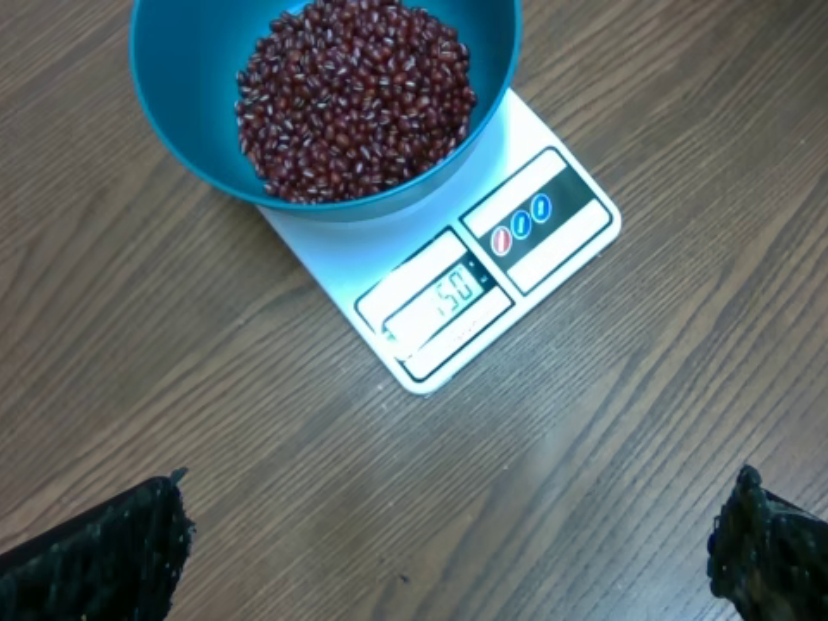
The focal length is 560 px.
I need to move sideways to line up with the teal-blue bowl located at (183, 125), and the move is 12.4 cm to the left.
Lining my fingers up with the white scale located at (549, 230) takes a sideways move of 4.9 cm to the right.
From the lens, the teal-blue bowl located at (183, 125) is about 24.9 cm away.
For the arm to point straight at the teal-blue bowl located at (183, 125), its up/down shift in the gripper's own frame is 3.8 cm up.
In camera coordinates, the white scale located at (549, 230) has a depth of 30.6 cm.
